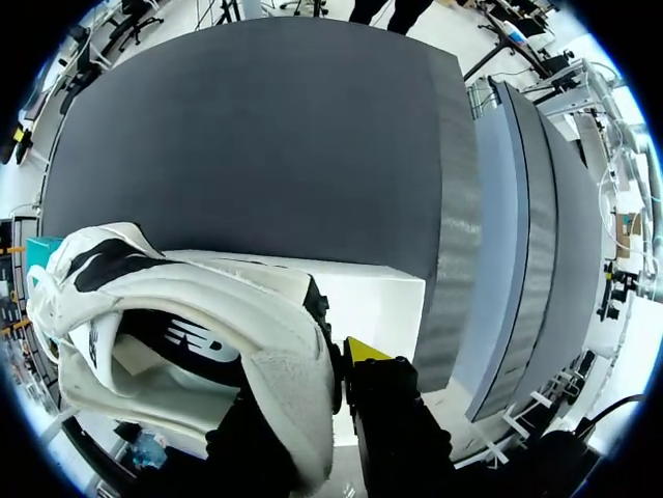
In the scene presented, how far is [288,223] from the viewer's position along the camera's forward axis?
0.37m

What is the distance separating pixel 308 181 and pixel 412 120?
270 millimetres

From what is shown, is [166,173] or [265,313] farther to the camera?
[166,173]

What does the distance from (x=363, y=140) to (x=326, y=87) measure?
14.9 centimetres

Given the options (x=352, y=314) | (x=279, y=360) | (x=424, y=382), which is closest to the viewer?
(x=279, y=360)

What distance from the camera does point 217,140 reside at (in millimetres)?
347

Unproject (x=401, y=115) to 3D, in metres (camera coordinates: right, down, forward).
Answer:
(0.154, -0.297, 0.382)

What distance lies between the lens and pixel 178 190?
0.34 m

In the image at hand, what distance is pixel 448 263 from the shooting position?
0.41 m

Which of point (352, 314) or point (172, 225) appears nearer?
point (352, 314)

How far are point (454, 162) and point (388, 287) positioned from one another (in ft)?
1.16

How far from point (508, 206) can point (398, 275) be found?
20.93 inches

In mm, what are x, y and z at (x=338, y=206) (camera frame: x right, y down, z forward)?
(15, -84, 381)

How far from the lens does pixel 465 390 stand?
59.4cm

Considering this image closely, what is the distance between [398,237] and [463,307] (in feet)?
0.79

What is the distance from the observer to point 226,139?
0.35m

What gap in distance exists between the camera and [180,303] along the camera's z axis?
0.229 feet

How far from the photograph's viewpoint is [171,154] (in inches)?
13.23

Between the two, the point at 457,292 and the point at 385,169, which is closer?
the point at 385,169

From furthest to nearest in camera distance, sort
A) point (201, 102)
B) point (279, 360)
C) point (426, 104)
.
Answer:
point (426, 104), point (201, 102), point (279, 360)

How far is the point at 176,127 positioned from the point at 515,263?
97.9 cm

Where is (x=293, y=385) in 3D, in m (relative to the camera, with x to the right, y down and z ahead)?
(-0.012, 0.043, 0.063)

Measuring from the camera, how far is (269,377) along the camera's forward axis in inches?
2.39
